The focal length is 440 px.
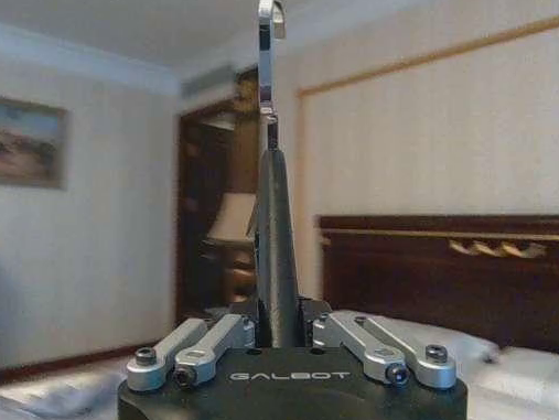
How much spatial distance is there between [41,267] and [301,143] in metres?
2.12

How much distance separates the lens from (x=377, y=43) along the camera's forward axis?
2.41 metres

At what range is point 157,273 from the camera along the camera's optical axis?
3.81 metres

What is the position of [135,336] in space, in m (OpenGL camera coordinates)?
(-1.238, -1.088, -3.647)

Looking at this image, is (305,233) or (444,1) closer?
(444,1)

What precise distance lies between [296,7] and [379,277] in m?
1.77

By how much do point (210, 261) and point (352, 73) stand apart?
2137 millimetres

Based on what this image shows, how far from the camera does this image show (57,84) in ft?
10.58

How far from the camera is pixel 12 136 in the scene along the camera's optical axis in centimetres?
299.2

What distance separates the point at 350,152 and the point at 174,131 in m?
1.98

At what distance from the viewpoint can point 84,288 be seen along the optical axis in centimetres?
335.0

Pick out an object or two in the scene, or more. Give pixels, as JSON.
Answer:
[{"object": "clothes hanger", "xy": [272, 227]}]

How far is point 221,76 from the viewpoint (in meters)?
3.44

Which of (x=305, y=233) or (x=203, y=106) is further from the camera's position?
(x=203, y=106)

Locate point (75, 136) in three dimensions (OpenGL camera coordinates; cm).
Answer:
(-160.2, 58.1, -331.4)

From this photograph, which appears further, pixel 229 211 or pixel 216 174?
pixel 216 174

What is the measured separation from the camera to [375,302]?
2325 millimetres

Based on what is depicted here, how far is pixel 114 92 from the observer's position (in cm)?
354.2
